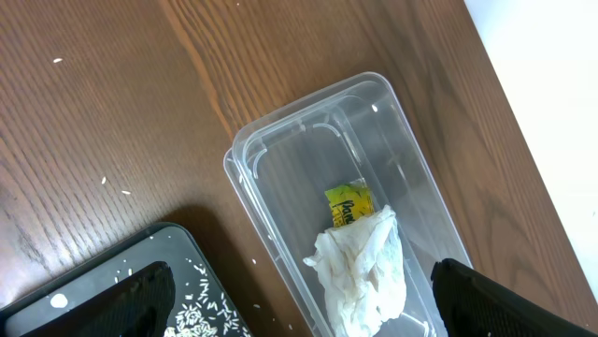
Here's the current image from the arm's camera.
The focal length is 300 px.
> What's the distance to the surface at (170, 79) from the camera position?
29.5 cm
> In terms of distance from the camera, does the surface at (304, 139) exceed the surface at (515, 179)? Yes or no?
No
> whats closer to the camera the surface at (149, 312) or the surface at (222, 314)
The surface at (149, 312)
